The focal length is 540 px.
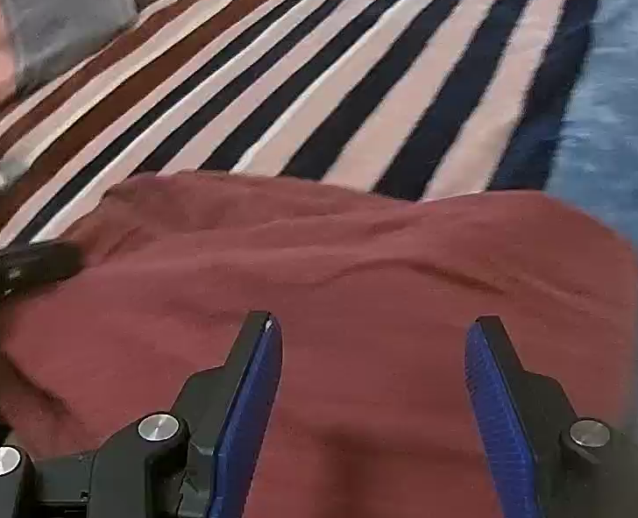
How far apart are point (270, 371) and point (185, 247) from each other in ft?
0.497

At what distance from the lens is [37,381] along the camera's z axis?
0.199 meters

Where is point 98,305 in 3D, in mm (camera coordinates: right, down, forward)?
(-95, 22, 220)

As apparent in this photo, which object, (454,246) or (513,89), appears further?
(513,89)

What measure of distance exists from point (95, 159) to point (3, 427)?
0.261m

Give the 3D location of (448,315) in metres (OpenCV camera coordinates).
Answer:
(0.039, 0.018, 0.162)

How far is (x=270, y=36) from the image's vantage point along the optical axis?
0.520m

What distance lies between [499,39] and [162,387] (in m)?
0.334

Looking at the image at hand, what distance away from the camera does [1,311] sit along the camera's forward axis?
227 millimetres

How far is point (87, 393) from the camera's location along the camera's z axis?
7.32 inches

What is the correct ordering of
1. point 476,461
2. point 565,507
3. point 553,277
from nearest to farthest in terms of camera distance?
1. point 565,507
2. point 476,461
3. point 553,277

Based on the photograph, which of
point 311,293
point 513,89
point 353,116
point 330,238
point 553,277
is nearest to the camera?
point 553,277

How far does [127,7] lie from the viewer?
72.4 cm

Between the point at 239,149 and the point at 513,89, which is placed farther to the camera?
the point at 239,149

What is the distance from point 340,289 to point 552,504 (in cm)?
12.2

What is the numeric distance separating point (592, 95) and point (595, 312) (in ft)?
0.611

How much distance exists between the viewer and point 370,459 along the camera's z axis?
139 mm

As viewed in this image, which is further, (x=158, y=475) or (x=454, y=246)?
(x=454, y=246)

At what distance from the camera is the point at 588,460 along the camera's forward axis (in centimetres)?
6.7

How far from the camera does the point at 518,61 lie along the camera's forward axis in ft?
1.092

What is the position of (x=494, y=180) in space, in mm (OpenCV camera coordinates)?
(89, -38, 261)

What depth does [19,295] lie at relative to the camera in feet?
0.762

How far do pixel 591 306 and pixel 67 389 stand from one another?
19.0 centimetres
